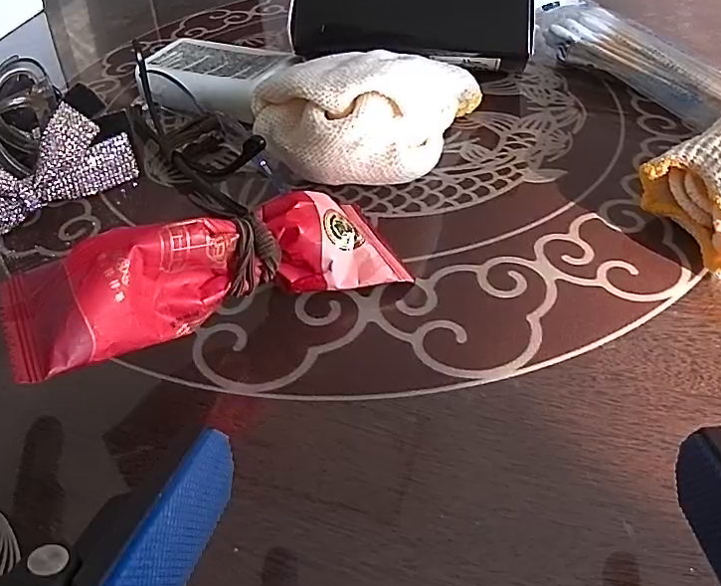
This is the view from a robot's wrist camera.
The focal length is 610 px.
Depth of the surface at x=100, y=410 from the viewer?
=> 0.170 m
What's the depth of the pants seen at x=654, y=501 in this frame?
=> I'd need a view that shows the pants, and this one doesn't.
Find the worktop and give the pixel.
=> x=638, y=476
